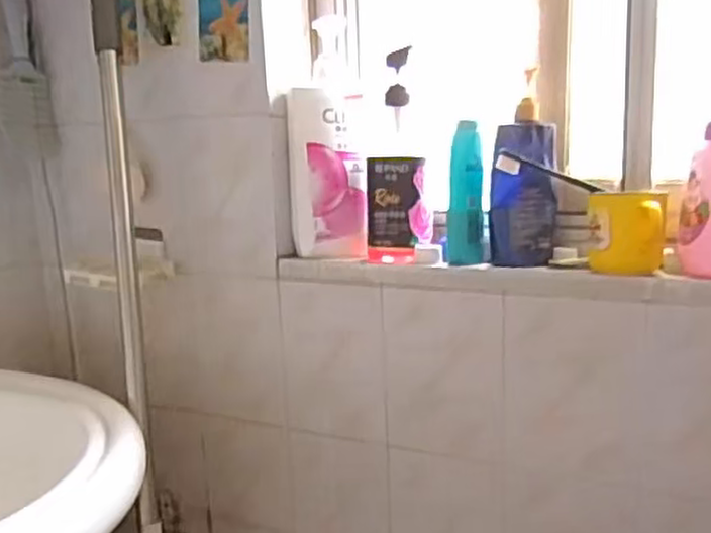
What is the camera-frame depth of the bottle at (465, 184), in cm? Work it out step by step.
Edge pixels: (465, 120), (465, 266)
True span parallel to the image plane ≈ 16.6 cm
Span in pixels = 266 - 120 = 146 px
Focal length ≈ 710 px
Distance from the camera = focal length * true span / span in pixels = 710 * 16.6 / 146 = 80.7 cm
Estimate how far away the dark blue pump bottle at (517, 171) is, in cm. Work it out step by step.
Edge pixels: (526, 94), (526, 268)
True span parallel to the image plane ≈ 19.8 cm
Span in pixels = 268 - 94 = 174 px
Distance from the camera = focal length * true span / span in pixels = 710 * 19.8 / 174 = 80.8 cm
